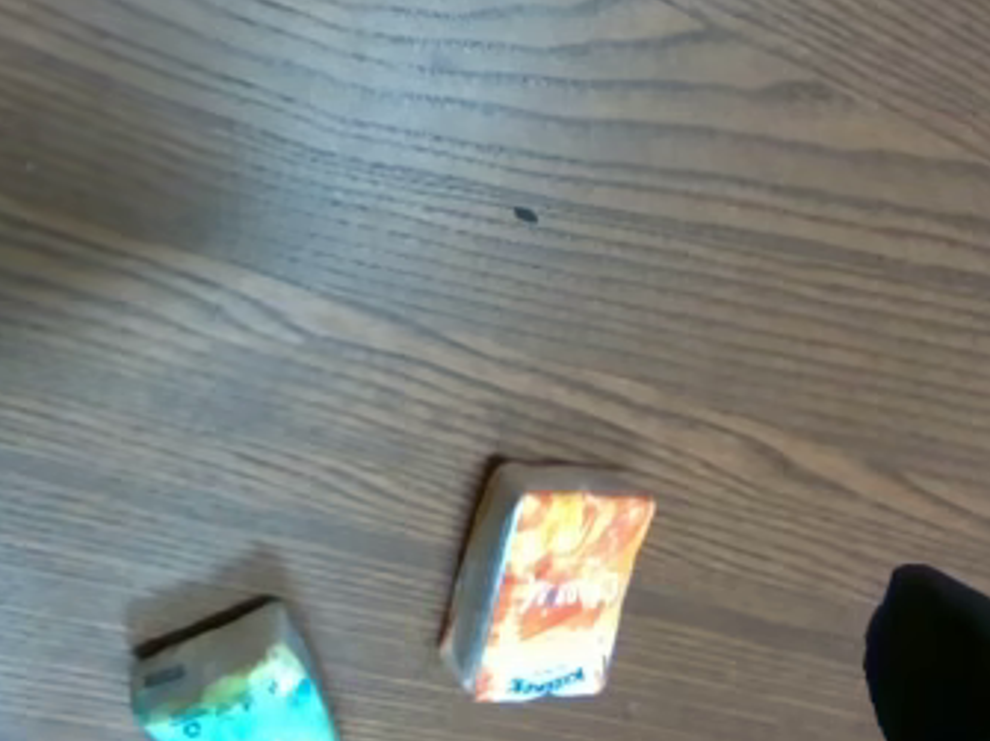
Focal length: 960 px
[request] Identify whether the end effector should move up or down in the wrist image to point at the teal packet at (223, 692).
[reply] Down
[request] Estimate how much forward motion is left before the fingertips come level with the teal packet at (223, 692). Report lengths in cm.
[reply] 12.6 centimetres
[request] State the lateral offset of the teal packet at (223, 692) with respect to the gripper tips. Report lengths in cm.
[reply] 5.4 centimetres left
